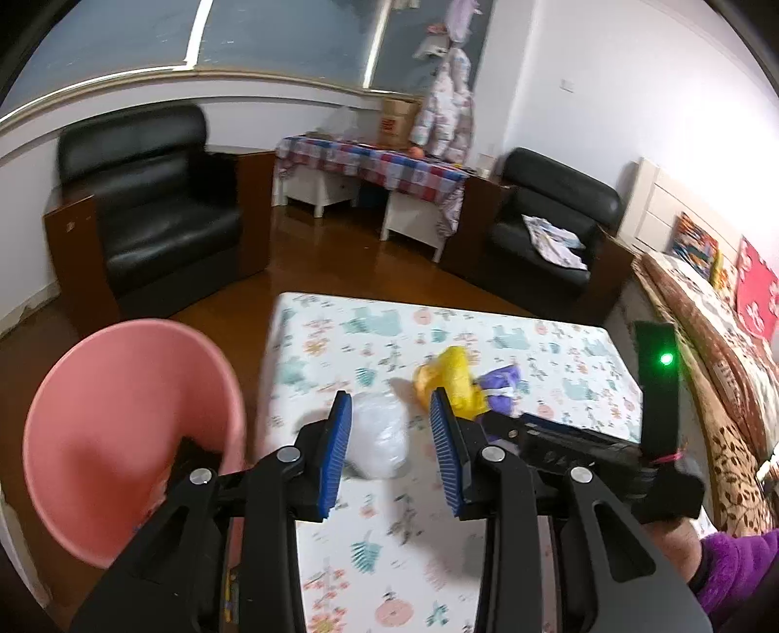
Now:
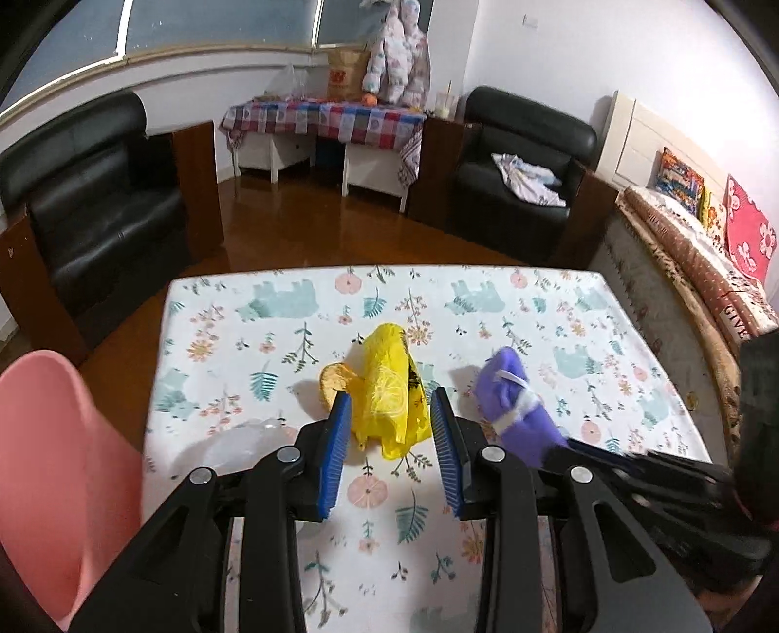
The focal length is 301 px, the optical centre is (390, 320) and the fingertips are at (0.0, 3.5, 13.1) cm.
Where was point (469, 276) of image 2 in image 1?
[506, 322]
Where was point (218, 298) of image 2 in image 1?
[325, 312]
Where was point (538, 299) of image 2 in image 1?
[553, 344]
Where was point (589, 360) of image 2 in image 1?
[589, 390]
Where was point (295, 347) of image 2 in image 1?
[387, 355]
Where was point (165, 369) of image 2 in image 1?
[287, 356]
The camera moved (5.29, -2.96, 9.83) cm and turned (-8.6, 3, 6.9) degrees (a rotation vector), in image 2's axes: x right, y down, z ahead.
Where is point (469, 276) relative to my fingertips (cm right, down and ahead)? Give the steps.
Match in image 1: (506, 322)
Lens distortion: too large to triangulate
Depth: about 29.7 cm
Right of the camera: about 8.0 cm
Down from the camera: about -4.5 cm
Offset = (right, down, depth) - fingertips = (8.0, -4.5, 29.7) - (0.0, 3.5, 13.1) = (8.0, -8.0, 16.6) cm
If I closed now, would that point be between the fingertips? no
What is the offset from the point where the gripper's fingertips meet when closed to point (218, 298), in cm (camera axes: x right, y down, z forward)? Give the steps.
Match in image 1: (325, 312)
Lens distortion: too large to triangulate
Depth: about 22.5 cm
Right of the camera: about -14.6 cm
Down from the camera: about -1.9 cm
Offset = (right, down, depth) - fingertips = (-14.6, -1.9, 22.5) - (0.0, 3.5, 13.1) = (-14.6, -5.4, 9.4) cm
If I closed now, would that point be between the fingertips? no
